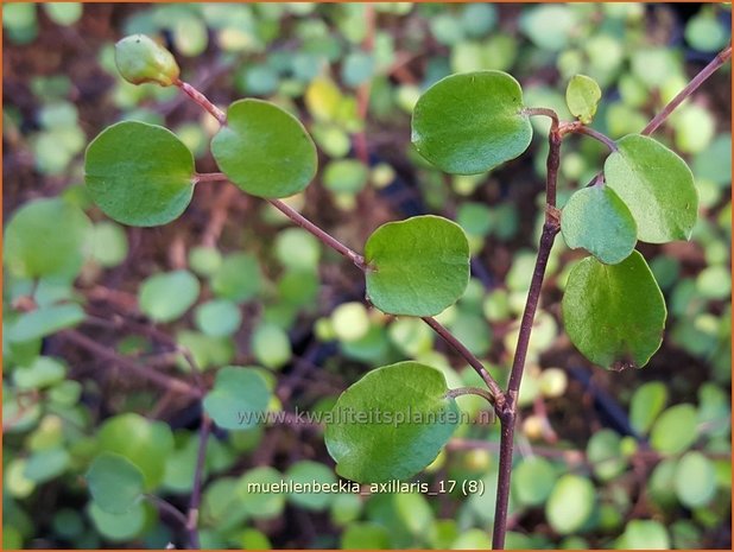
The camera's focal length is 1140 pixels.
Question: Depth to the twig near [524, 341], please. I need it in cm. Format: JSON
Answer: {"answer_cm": 8}

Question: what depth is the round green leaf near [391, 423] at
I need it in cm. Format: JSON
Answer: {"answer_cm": 9}

